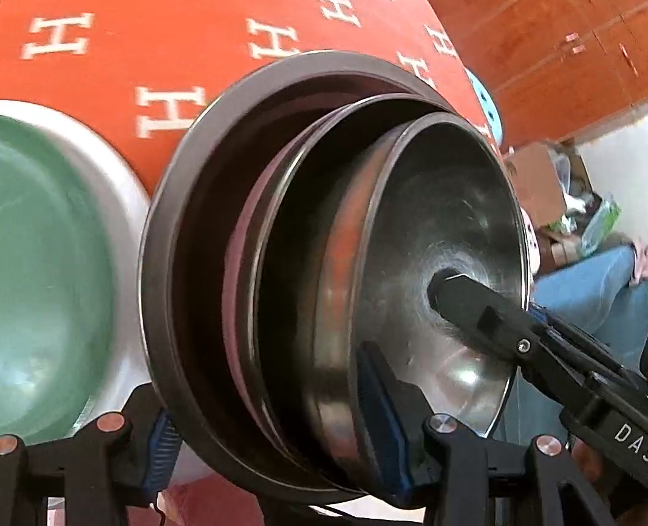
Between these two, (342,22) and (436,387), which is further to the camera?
(342,22)

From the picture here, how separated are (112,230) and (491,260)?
7.19 inches

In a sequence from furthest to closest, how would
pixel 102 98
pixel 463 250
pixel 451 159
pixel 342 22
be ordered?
pixel 342 22
pixel 102 98
pixel 463 250
pixel 451 159

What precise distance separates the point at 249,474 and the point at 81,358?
0.340 ft

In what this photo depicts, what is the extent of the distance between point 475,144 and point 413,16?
15.85 inches

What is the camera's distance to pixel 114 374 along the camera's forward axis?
0.503 feet

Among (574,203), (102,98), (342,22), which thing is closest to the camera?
(102,98)

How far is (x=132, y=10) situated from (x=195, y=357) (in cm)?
27.2

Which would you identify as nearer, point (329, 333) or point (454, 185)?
point (329, 333)

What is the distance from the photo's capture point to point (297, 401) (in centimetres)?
8.5

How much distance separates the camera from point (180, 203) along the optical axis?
8.2cm

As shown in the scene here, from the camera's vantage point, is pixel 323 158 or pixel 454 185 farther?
pixel 454 185

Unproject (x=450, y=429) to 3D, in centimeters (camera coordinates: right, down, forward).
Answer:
(3.0, 3.7, 7.6)

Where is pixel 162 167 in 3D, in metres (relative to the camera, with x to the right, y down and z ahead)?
(-0.095, -0.057, 0.202)

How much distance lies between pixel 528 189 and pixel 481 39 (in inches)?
31.79

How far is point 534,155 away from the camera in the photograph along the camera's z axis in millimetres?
1293

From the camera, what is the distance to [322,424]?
82 millimetres

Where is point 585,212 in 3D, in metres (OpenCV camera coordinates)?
(1.130, -0.206, 1.309)

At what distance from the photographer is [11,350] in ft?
0.43

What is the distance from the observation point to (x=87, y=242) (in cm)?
13.8

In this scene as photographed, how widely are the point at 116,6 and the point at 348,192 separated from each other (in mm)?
266

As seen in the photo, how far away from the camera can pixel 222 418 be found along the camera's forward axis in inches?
3.49

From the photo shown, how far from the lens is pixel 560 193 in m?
1.23
